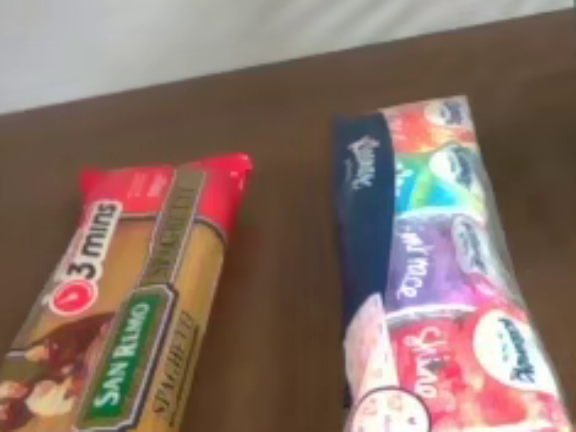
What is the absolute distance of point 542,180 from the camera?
0.419m

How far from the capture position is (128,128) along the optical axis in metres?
0.577

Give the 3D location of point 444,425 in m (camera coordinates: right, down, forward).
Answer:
(0.046, 0.061, 0.233)

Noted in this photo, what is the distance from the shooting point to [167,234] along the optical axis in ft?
1.286

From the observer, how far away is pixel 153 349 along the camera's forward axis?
13.00 inches

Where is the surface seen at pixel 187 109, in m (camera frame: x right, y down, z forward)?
(-0.069, -0.077, 0.584)

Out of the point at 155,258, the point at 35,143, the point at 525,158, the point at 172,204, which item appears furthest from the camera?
the point at 35,143

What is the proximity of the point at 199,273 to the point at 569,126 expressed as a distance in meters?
0.236

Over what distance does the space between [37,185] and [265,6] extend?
0.668ft

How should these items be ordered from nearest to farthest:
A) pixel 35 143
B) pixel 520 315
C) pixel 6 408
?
1. pixel 520 315
2. pixel 6 408
3. pixel 35 143

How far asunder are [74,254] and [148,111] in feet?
0.723

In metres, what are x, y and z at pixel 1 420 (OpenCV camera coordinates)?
(-0.106, 0.076, 0.326)

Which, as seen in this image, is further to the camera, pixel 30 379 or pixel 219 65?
pixel 219 65

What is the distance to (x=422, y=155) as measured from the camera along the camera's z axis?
0.352 meters

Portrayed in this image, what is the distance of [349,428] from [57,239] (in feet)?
0.922

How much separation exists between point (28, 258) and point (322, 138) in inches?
7.21

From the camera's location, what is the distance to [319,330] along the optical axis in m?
0.366

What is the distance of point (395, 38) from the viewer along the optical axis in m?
0.608

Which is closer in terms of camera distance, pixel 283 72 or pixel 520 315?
pixel 520 315

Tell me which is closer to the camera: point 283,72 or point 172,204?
point 172,204

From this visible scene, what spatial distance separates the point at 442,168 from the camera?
0.340m

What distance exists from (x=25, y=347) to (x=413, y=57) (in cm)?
34.2

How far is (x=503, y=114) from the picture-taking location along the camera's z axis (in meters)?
0.484
